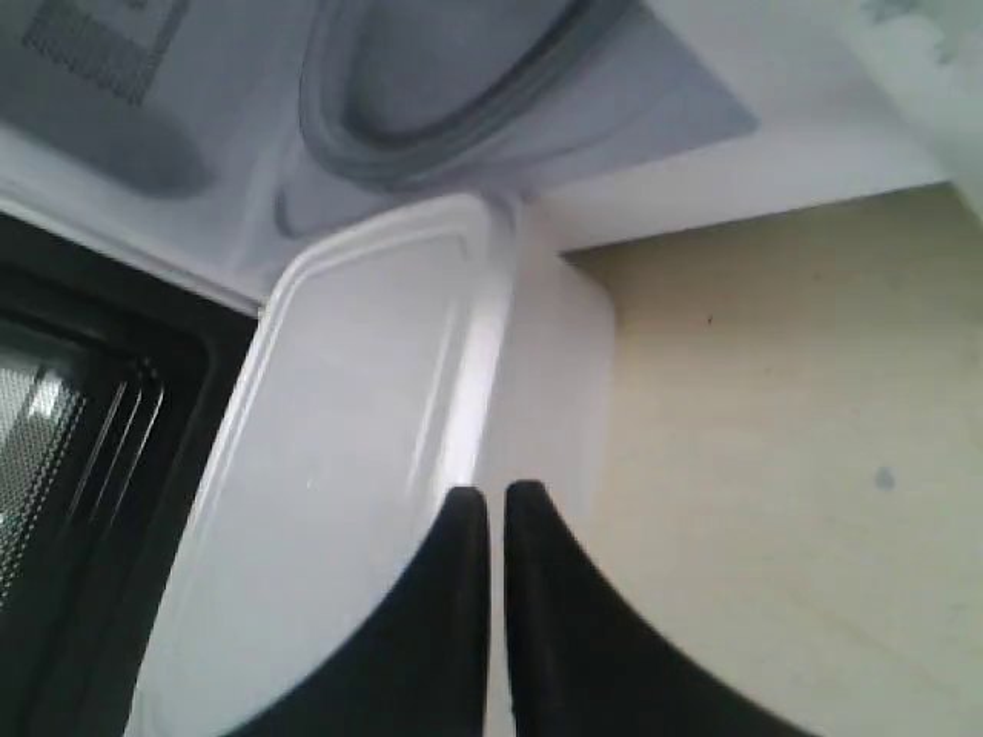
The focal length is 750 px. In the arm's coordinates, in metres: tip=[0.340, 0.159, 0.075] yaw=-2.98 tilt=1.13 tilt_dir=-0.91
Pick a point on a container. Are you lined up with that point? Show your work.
Container: pixel (367, 459)
Spot straight below the gripper: (756, 628)
Gap right in the picture ≈ -0.066 m
Gap up in the picture ≈ 0.040 m
Picture right, in the arm's axes = (cos(yaw), sin(yaw)) = (cos(-2.98), sin(-2.98)) = (-0.987, -0.161)
Picture up, in the arm's axes = (-sin(yaw), cos(yaw)) = (0.161, -0.987)
Move = gap right × picture right + gap up × picture up = -0.066 × (-0.987, -0.161) + 0.040 × (0.161, -0.987) = (0.072, -0.029) m
New position = tip + move = (0.340, 0.159) + (0.072, -0.029) = (0.412, 0.130) m
Distance to move = √(0.072² + (-0.029)²) = 0.078 m
Lined up (within 0.02 m)? 0.078 ≥ 0.02, so no
